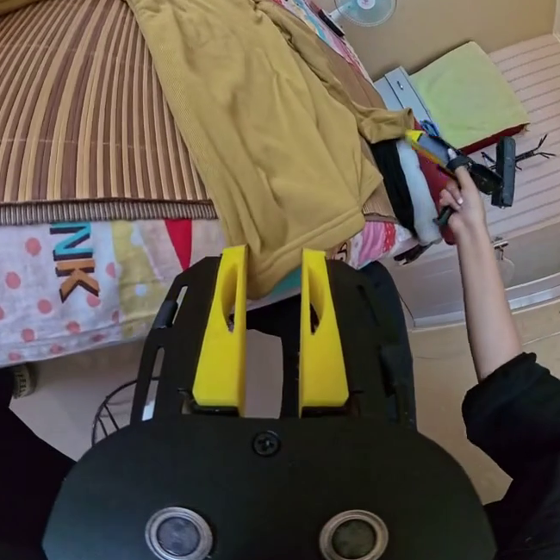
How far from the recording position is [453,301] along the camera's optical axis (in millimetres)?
2145

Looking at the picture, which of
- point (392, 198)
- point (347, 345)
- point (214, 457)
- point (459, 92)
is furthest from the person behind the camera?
point (459, 92)

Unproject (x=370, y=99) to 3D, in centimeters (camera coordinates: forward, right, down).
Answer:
(87.9, 43.1, -82.5)

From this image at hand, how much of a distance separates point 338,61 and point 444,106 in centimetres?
175.2

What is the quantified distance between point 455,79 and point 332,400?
289.4cm

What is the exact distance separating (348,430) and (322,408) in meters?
0.013

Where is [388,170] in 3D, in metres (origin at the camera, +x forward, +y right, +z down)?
(0.634, 0.329, -0.321)

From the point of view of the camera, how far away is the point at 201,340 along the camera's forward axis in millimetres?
78

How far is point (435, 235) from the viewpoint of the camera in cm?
66.9

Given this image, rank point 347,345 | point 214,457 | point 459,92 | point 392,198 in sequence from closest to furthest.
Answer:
1. point 214,457
2. point 347,345
3. point 392,198
4. point 459,92

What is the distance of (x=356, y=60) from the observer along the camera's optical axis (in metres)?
1.034

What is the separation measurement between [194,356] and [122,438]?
0.034 m

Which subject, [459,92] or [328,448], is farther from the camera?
[459,92]

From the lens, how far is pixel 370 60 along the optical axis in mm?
1574

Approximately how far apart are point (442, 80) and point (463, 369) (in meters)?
2.519

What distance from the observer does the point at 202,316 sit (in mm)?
85

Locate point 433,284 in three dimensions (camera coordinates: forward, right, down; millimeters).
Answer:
(2141, 1529, 78)

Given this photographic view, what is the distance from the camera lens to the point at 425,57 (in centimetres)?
148.7

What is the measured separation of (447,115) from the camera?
1.620 meters

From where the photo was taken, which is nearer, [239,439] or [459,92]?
[239,439]

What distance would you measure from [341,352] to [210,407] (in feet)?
0.142

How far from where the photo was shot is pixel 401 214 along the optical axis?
2.166 ft

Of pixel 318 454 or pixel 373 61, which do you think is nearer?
pixel 318 454
